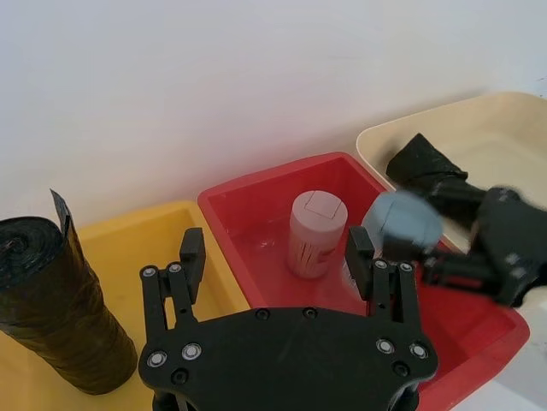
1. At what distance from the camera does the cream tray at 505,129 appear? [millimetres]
581
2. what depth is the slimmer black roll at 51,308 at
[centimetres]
16.4
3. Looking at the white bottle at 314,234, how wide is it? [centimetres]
4.8
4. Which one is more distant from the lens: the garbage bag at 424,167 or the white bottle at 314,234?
garbage bag
